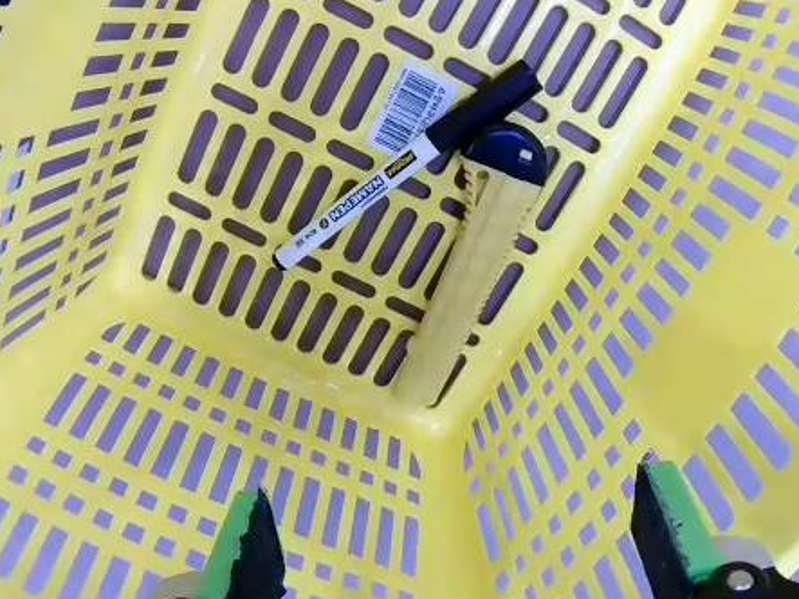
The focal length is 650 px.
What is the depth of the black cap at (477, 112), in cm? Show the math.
True size ≈ 5.0 cm
Endpoints: (434, 145), (532, 72)
Size in the image = sqrt((532 - 434)^2 + (145 - 72)^2) = 122 px
Distance = focal length * true size / size in the image = 650 * 5.0 / 122 = 26.6 cm
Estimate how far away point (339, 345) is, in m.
0.312
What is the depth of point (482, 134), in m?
0.258
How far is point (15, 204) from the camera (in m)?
0.177
